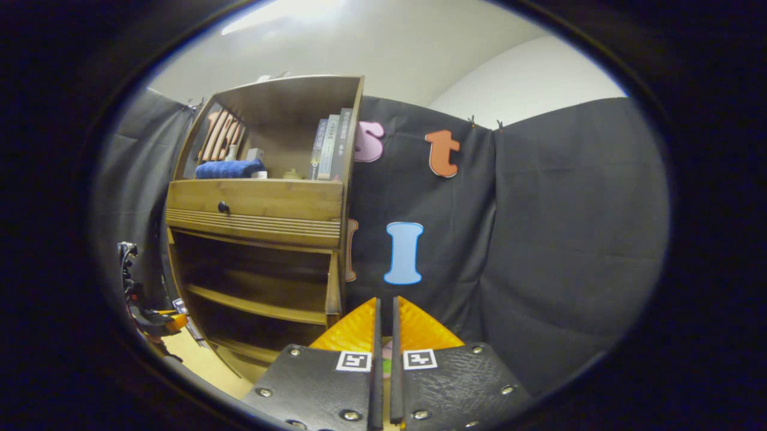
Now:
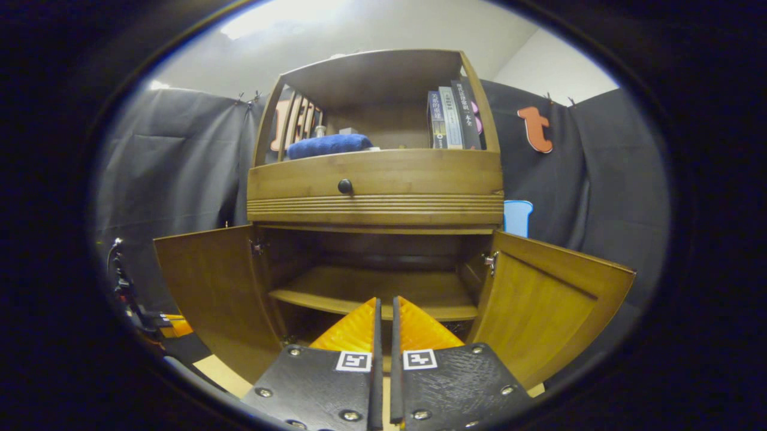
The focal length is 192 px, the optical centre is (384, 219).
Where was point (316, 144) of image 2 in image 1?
[214, 169]
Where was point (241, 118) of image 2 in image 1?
[183, 123]
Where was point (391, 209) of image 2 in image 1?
[251, 227]
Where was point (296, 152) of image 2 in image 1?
[200, 173]
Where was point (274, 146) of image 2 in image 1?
[202, 156]
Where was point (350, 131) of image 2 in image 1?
[256, 152]
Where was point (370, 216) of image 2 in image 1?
[238, 232]
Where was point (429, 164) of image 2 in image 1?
[281, 194]
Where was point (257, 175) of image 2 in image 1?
[174, 188]
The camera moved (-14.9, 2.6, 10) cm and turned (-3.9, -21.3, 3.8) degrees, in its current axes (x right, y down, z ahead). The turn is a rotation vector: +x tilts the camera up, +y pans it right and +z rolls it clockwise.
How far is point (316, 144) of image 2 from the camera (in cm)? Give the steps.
Same point in image 1: (214, 169)
Lens distortion: too large to triangulate
Estimated depth ≈ 34.5 cm
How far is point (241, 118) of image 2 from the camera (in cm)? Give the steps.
Same point in image 1: (183, 123)
Lens distortion: too large to triangulate
Estimated depth ≈ 59.1 cm
